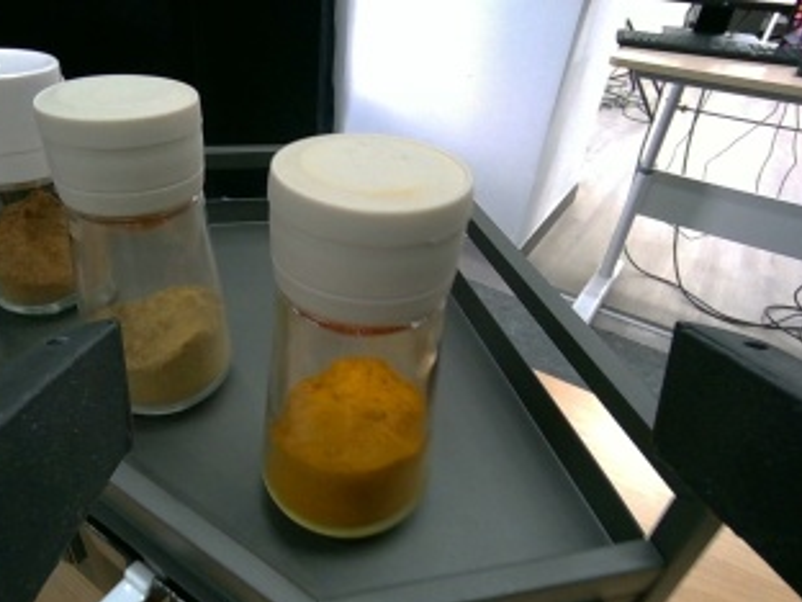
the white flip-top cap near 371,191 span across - 5 centimetres
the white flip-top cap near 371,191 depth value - 13 centimetres
